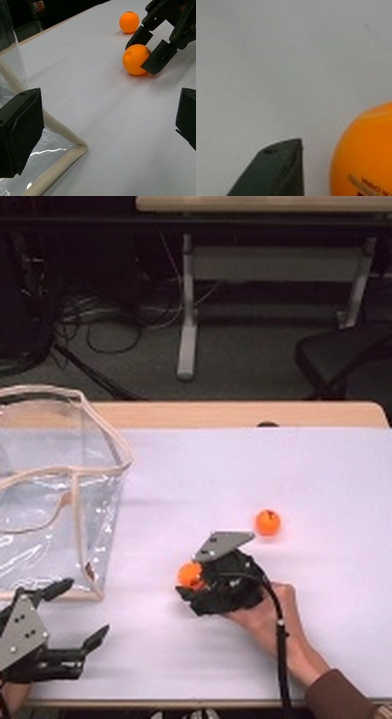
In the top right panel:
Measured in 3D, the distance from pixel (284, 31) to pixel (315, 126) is 1.7 inches.
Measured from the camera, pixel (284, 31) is 6.3 inches away.
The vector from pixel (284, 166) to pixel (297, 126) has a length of 2.1 inches.
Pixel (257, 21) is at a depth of 6.5 inches.
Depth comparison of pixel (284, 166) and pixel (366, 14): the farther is pixel (366, 14).
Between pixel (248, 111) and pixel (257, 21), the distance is 1.6 inches.
